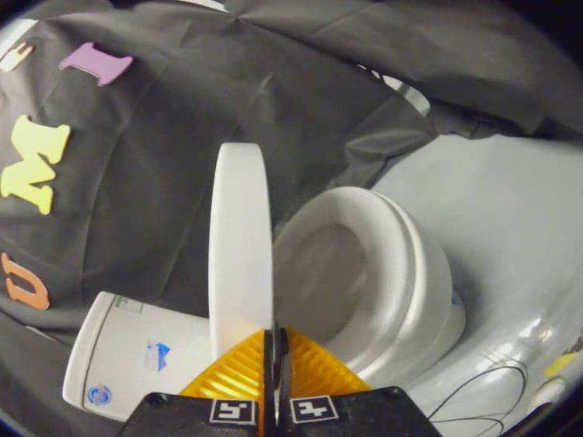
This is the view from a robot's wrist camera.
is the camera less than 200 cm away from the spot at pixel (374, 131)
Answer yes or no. Yes.
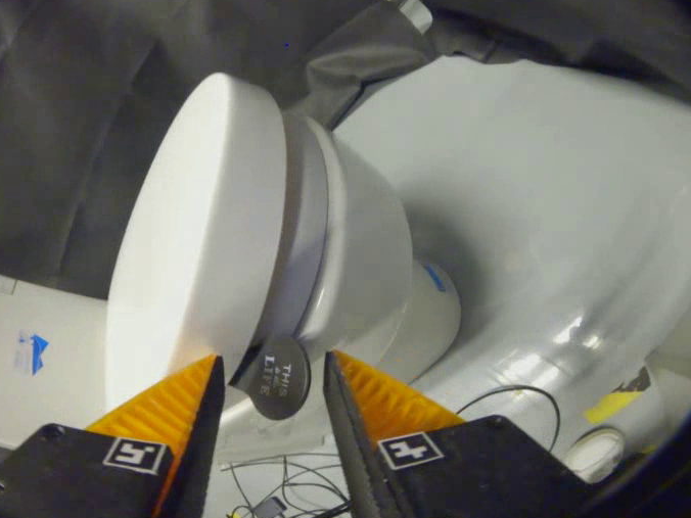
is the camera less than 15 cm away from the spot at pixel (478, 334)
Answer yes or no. No.
